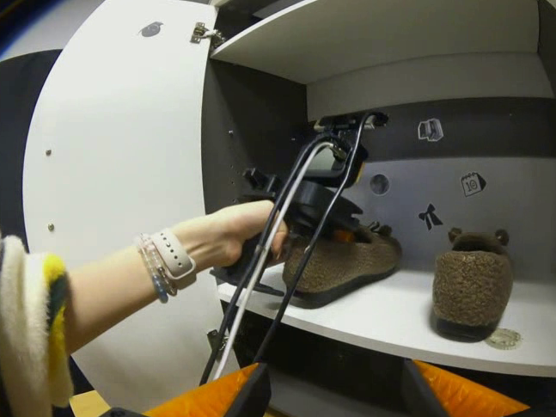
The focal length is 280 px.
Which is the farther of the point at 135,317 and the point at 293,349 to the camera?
the point at 293,349

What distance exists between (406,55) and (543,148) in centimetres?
30.9

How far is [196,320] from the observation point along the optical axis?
1.204 feet

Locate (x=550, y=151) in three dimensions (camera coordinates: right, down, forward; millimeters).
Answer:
(402, -126, 256)

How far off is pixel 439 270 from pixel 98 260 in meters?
0.382

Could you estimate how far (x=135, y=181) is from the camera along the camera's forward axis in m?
0.328

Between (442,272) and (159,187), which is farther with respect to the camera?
(159,187)

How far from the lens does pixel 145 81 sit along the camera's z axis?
329 mm

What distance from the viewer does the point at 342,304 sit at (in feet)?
0.985

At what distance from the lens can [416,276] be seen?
0.362 metres

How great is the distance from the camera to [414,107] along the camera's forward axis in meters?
0.418

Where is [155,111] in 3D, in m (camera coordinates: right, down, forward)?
(-0.182, -0.162, 0.345)

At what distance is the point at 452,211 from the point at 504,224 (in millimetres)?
94

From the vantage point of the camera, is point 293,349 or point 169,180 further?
point 293,349

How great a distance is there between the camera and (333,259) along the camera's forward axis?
0.305 metres

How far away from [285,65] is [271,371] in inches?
25.88

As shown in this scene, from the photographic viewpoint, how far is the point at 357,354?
43.3cm
